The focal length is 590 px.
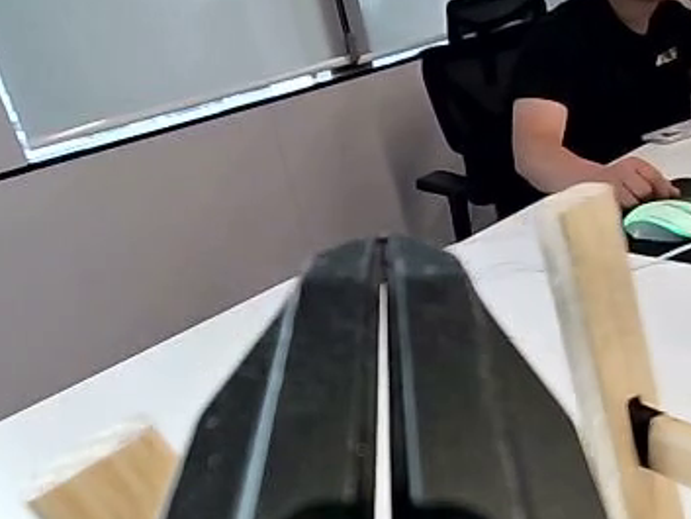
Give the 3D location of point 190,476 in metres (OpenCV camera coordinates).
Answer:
(-0.015, 0.021, 0.060)

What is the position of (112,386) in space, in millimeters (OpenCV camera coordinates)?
(-248, 135, 651)

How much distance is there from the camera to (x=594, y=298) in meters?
0.193

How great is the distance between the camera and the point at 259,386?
0.064m

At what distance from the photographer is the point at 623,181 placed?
753 millimetres

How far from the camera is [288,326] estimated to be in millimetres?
71

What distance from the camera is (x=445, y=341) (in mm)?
66

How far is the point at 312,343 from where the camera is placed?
6.7cm

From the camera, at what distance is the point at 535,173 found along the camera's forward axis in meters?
0.971

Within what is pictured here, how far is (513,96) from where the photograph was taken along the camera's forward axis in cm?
102.8

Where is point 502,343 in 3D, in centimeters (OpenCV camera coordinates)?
(1.8, 1.0, 6.8)

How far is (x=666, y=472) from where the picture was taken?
20.4 cm
